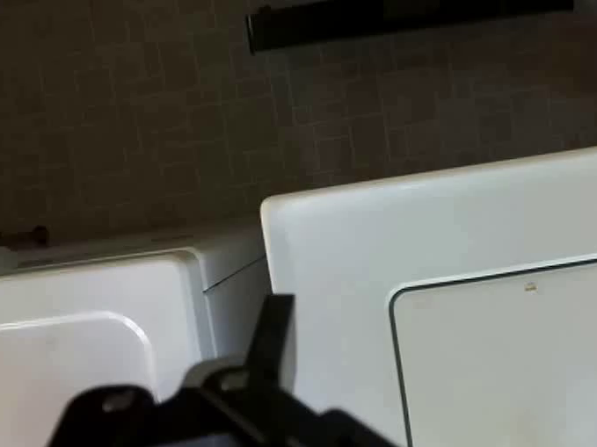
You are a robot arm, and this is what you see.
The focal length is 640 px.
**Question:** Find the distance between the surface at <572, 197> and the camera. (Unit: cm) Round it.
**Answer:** 46 cm

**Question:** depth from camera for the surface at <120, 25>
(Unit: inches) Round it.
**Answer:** 58 in

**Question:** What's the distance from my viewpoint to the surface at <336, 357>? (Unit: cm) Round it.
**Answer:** 49 cm

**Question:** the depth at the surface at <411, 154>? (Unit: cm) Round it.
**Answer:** 140 cm

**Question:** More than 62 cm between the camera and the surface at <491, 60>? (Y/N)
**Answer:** Y

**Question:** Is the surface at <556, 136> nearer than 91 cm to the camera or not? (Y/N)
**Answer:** N

